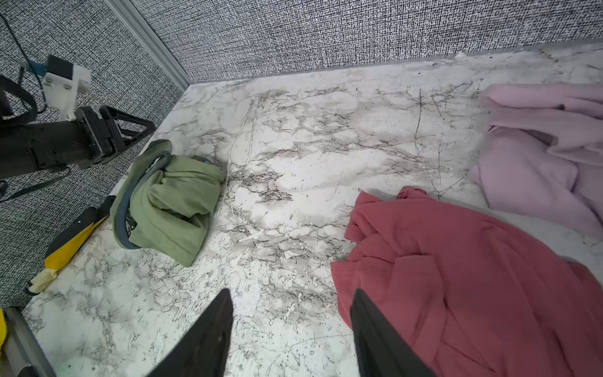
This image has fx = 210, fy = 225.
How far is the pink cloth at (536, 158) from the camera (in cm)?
21.2
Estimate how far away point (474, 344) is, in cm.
18.5
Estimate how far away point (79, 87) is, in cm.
32.1
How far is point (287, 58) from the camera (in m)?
0.559
